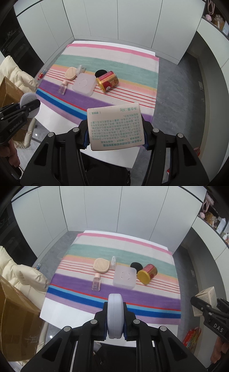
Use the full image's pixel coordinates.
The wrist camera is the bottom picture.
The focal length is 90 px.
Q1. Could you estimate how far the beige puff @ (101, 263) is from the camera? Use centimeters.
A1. About 33.4 centimeters from the camera.

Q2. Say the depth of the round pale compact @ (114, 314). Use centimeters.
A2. It's 7.8 centimeters away.

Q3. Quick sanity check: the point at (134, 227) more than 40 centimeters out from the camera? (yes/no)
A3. Yes.

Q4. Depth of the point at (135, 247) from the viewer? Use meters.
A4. Looks like 0.420 meters.

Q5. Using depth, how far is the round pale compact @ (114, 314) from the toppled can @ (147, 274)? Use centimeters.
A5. Approximately 24.0 centimeters.

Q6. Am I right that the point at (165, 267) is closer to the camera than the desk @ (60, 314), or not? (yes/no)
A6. No.

